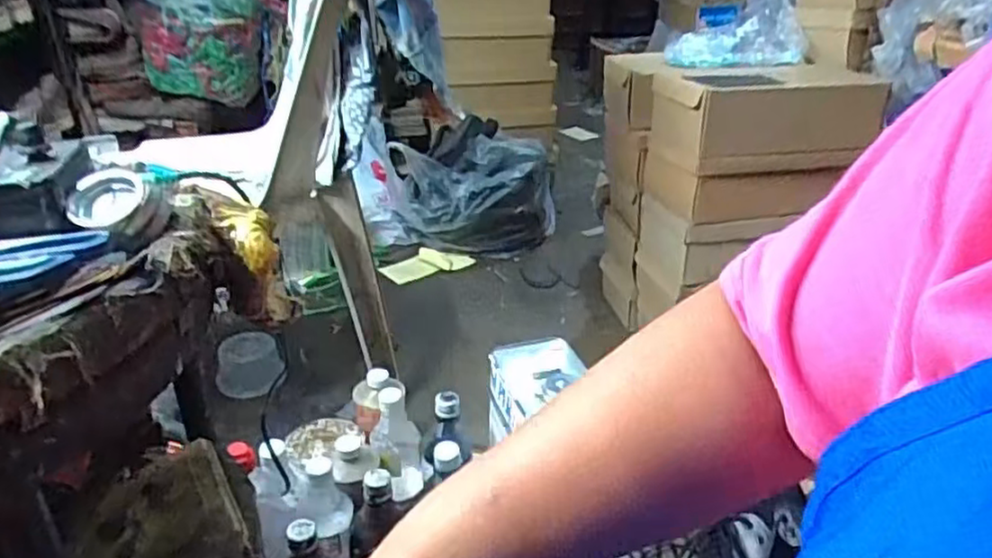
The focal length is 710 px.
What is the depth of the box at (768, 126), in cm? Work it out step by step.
Opposite edges: (650, 120), (883, 120)
True span ≈ 37.8 cm
Apparent span = 883 - 650 = 233 px
Depth = focal length · true span / apparent span = 710 · 37.8 / 233 = 115.2 cm
